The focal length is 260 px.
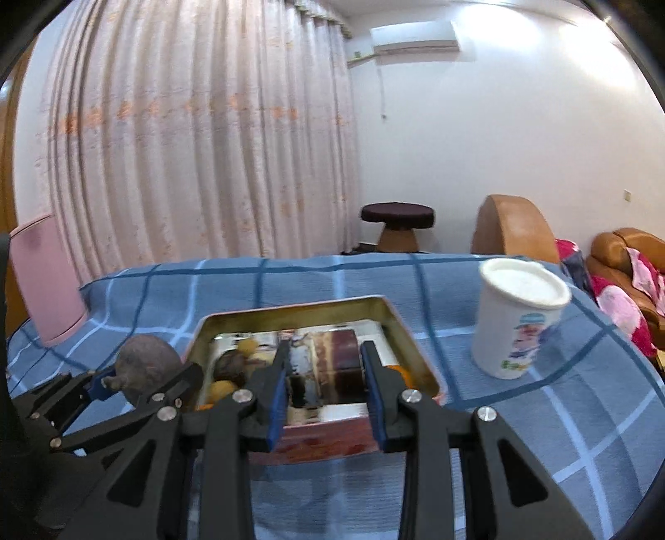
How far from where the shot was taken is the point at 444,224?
2216 millimetres

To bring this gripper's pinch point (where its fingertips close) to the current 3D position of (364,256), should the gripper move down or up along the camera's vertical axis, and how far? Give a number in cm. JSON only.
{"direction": "up", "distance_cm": 7.5}

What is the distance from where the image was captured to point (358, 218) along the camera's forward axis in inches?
99.15

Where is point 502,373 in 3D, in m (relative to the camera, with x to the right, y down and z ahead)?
(0.173, 0.087, 0.192)

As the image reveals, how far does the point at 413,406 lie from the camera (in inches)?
2.73

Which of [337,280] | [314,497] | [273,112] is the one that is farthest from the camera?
[273,112]

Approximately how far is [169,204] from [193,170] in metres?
0.200

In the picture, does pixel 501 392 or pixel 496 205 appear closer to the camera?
pixel 501 392

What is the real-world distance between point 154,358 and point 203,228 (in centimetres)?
124.0

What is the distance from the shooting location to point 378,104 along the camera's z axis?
1.982 m

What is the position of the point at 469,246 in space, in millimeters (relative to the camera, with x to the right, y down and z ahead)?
(1393, -363, 2161)

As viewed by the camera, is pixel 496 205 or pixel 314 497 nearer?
pixel 314 497

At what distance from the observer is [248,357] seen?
22.2 cm

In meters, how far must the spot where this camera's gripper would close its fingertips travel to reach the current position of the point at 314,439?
0.062

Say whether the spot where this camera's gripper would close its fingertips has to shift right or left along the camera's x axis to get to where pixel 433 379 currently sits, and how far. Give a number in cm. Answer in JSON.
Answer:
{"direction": "right", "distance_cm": 7.6}

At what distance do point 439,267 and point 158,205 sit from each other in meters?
1.185

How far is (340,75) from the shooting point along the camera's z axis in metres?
1.756

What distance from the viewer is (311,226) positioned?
1.981m

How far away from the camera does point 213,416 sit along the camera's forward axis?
0.210ft

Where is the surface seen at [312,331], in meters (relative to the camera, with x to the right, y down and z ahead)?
(-0.013, 0.052, 0.282)

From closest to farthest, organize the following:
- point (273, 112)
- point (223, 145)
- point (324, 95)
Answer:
point (223, 145) → point (273, 112) → point (324, 95)

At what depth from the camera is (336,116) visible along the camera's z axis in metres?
1.891

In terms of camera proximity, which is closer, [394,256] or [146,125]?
[394,256]

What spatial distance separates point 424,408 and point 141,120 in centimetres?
135.6

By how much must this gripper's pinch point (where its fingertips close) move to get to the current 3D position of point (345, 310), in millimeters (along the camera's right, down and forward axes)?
(22, -8, 152)

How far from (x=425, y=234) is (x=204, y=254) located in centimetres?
201.3

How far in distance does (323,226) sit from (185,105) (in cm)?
147.1
